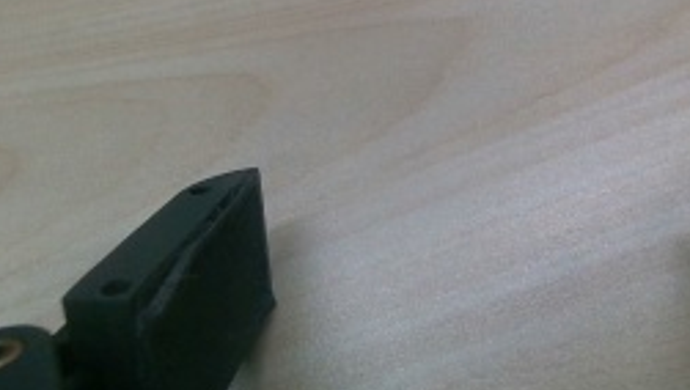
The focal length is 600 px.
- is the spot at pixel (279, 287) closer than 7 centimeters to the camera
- No
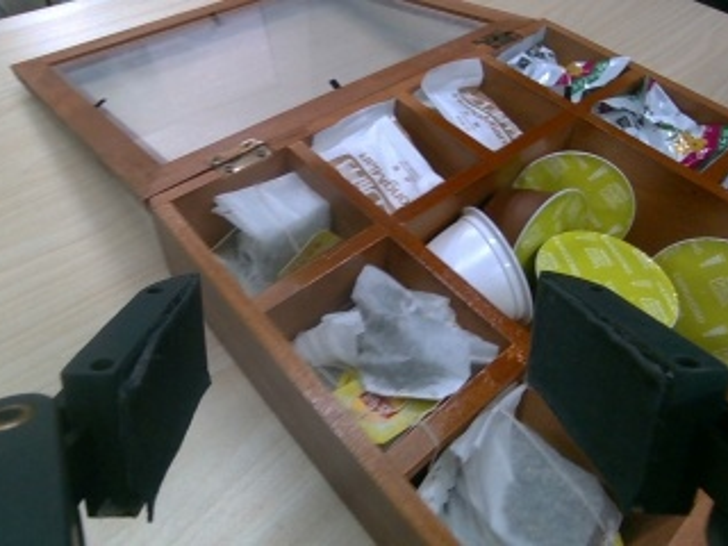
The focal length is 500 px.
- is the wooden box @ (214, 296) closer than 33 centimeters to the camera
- Yes
